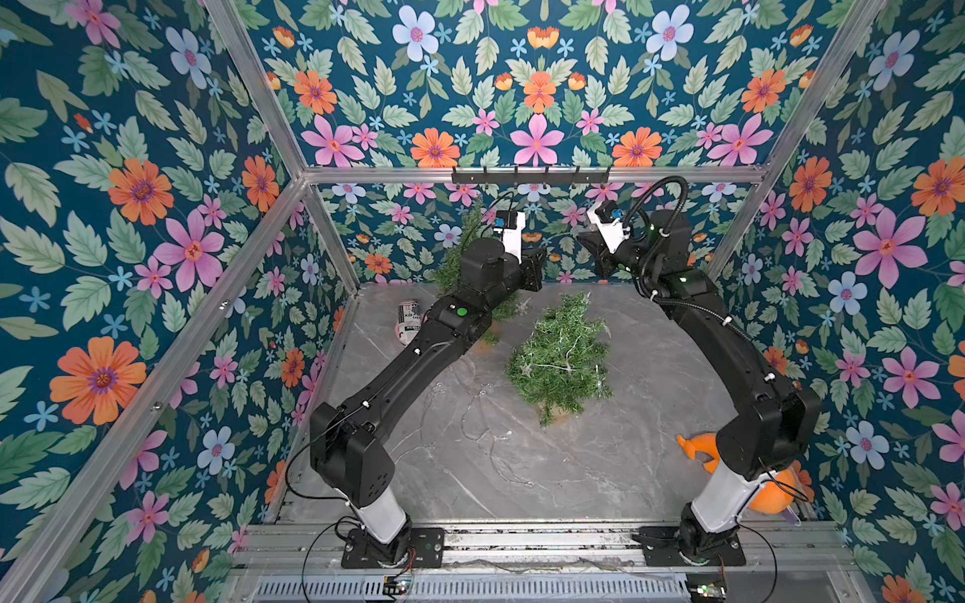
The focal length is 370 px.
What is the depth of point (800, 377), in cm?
88.2
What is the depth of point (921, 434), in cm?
61.9
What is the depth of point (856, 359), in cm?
73.9
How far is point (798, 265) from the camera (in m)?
0.883
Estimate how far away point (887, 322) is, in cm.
67.5
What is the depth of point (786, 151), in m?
0.890
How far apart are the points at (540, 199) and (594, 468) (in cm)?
71.4
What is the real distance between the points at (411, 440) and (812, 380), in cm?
95.3
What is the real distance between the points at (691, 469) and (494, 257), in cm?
69.4
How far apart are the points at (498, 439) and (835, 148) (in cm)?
97.3
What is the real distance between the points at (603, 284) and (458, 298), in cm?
74.4
